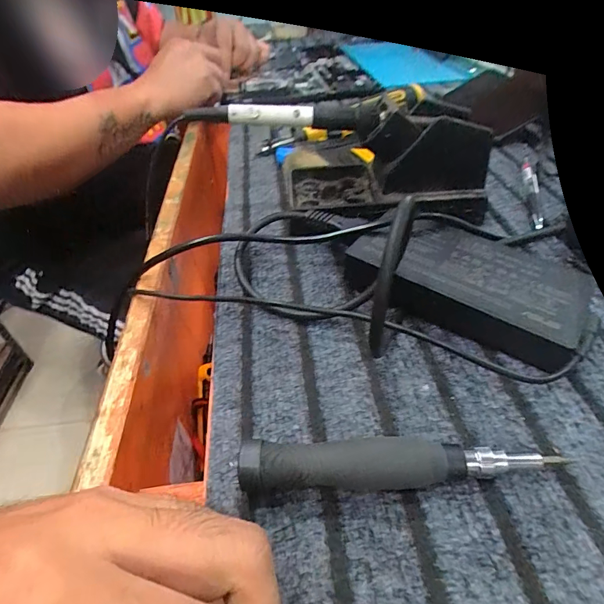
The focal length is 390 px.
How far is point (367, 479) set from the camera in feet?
0.551

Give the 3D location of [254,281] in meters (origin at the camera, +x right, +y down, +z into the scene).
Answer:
(-0.034, -0.015, 0.282)

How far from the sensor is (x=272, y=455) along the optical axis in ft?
0.552

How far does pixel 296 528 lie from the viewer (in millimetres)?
165

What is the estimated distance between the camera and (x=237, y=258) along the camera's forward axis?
0.281 m

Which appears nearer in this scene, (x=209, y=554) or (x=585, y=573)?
(x=209, y=554)

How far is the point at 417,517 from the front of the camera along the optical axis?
0.545 ft

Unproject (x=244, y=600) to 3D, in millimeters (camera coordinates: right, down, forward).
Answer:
(-16, 82, 108)

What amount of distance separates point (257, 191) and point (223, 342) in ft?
0.657

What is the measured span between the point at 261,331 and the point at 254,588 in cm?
15.4

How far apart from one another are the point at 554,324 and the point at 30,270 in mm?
749

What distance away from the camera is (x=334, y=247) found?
11.97 inches

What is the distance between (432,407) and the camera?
0.669 feet

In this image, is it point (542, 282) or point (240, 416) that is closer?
point (240, 416)

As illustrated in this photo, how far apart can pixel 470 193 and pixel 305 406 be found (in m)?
0.217

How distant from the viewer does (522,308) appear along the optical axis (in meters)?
0.218

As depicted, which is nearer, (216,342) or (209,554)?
(209,554)

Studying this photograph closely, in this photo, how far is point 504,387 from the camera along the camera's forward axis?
0.691 ft

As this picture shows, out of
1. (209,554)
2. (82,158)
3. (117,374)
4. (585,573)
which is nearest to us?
(209,554)

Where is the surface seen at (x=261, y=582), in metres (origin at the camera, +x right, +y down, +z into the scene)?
(-0.011, 0.079, 0.110)

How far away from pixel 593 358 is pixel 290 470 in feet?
0.599

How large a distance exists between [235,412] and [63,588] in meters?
0.120

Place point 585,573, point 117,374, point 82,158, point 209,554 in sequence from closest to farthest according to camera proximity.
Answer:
point 209,554 → point 585,573 → point 117,374 → point 82,158
